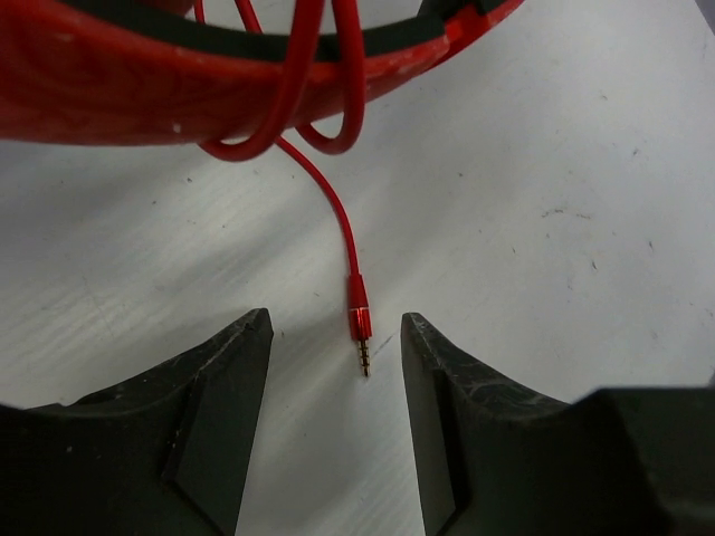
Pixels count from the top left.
Looking at this photo, what's the depth of the point at 263,479?
=> 14.6 cm.
From the camera, how far is the point at 630,153?
=> 25.4 cm.
Camera-to-point at 599,72 range?
=> 25.3 cm.
Checking: how far is the point at 283,211 from my camera right now?
=> 16.3 cm.
What depth would a depth sensor at the camera report for the point at 162,351?
=> 14.0 cm.
I want to know how far the point at 365,217 is from the camera.
=> 17.7 cm.
Next, the distance between the point at 162,351 and the point at 283,211.
=> 6.4 cm.
From the point at 148,495, how far is the point at 599,72?
=> 29.8 cm.
